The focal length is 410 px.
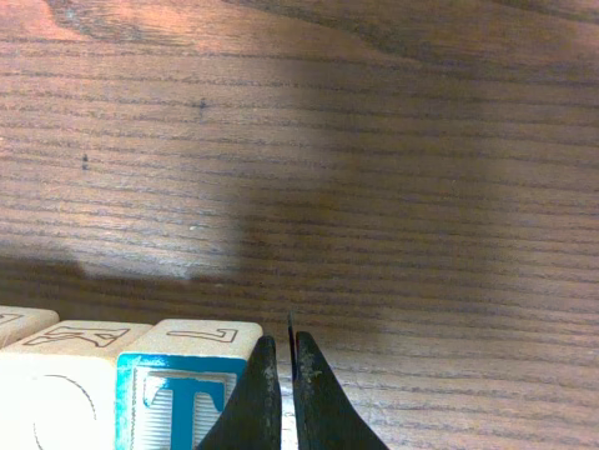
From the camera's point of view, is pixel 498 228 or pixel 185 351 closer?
pixel 185 351

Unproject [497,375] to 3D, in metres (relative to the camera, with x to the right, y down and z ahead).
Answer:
(0.056, 0.043, 0.119)

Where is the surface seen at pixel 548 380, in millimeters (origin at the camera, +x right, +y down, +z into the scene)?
(71, 44, 119)

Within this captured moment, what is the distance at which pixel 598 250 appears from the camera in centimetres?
11.9

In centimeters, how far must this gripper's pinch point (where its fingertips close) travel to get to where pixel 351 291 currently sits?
3.4

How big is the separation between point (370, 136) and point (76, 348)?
9.4 cm

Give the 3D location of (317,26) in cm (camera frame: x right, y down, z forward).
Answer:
(0.5, -5.8, 11.8)

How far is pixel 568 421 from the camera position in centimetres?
11.9

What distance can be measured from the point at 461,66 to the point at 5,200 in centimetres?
14.0

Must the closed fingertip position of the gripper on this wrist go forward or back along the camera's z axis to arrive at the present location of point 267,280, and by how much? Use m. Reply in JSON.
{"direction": "forward", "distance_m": 0.023}

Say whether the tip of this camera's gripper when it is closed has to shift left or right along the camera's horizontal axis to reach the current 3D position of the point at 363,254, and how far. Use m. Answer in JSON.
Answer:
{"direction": "right", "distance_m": 0.024}

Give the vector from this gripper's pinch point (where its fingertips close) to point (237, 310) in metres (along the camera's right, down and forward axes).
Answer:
(-0.012, -0.010, 0.022)

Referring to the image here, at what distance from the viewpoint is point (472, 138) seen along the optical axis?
11.9 cm

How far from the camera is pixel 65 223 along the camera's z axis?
0.12 m

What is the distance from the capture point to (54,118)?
4.56 inches

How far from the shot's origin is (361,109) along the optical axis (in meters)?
0.12

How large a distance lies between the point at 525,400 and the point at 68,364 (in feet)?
0.40

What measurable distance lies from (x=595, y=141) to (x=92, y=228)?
5.81 inches

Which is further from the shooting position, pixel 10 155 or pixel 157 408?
pixel 10 155

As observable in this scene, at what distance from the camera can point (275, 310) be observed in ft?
0.39

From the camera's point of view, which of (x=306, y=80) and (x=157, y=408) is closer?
(x=157, y=408)

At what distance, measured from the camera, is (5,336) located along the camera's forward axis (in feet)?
0.30

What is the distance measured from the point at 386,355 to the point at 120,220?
0.09m

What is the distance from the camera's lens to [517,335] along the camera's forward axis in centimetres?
11.9

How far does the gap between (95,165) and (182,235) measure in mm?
33
